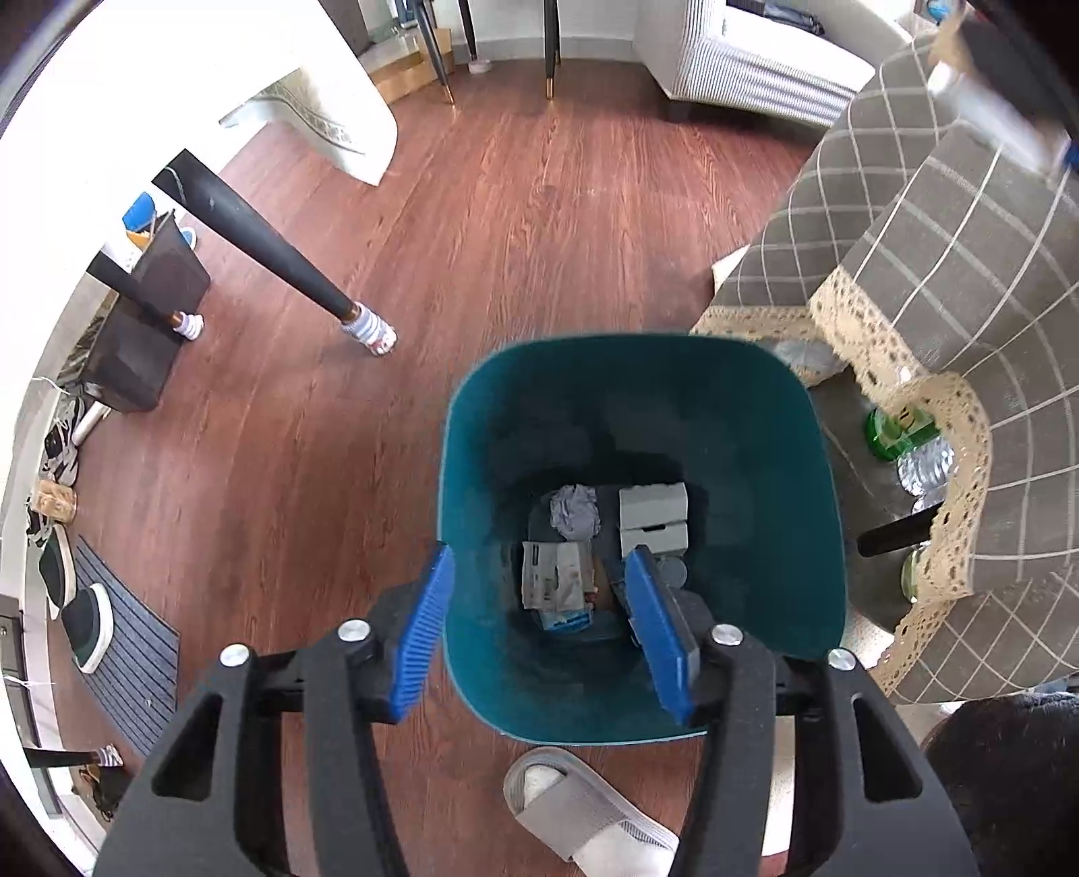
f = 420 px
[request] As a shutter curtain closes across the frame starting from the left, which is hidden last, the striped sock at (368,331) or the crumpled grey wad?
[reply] the crumpled grey wad
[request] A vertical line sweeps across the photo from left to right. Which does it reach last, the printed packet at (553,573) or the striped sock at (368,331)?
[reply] the printed packet
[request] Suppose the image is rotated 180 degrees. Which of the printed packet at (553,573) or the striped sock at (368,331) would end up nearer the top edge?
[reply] the printed packet
